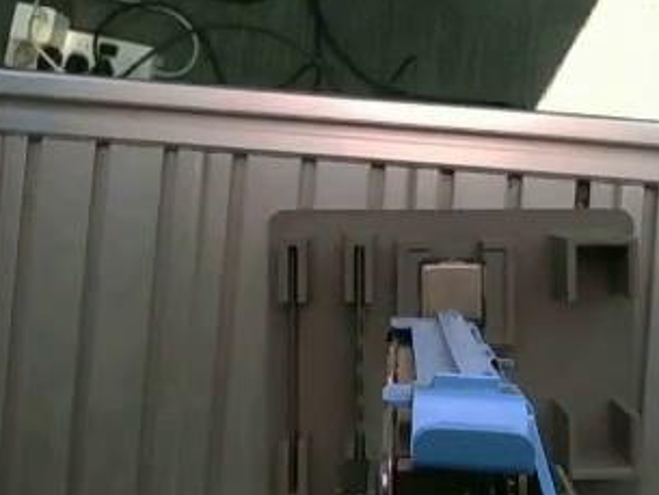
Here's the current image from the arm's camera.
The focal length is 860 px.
Input: how far behind the blue-railed disk at (463, 442), depth-wise, is the ribbed metal tabletop at (122, 286)?
Output: Estimated 0.384 meters.
Input: How much more depth does the spot at (649, 7) have than the spot at (441, 243)?
Output: The spot at (649, 7) sits 0.825 meters further back.
Input: Work out how far the spot at (89, 169) is from the camera's viewpoint.
Output: I'd say 0.505 meters.
Input: Judge whether the spot at (262, 98) lies more than 0.7 meters away from the camera. Yes or no?
Output: No.
Input: what depth is the spot at (504, 232) at
Output: I'd say 0.479 meters.
Input: What's the distance to the spot at (657, 264) from the camera position?
Output: That's 0.486 meters.
Input: What's the range from the camera to the spot at (476, 27)?
Output: The camera is 1.321 meters from the spot at (476, 27).
Input: What's the straight distance from the ribbed metal tabletop at (122, 286) over to the blue-railed disk at (463, 442)?
Output: They're about 0.408 meters apart.
